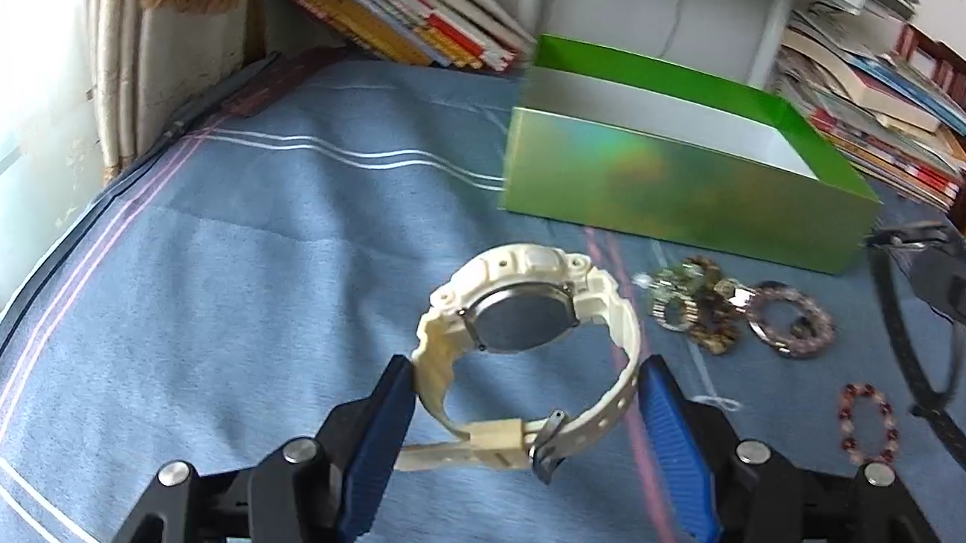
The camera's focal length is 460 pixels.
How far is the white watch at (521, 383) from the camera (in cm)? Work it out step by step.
Real size ~ 6.2 cm
Edge pixels: (509, 469), (542, 246)
Apparent size = sqrt((542 - 509)**2 + (469 - 246)**2) = 225 px
Distance = focal length * real size / apparent size = 460 * 6.2 / 225 = 12.7 cm
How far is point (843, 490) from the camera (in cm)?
6.3
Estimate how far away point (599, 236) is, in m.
0.294
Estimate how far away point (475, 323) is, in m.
0.129
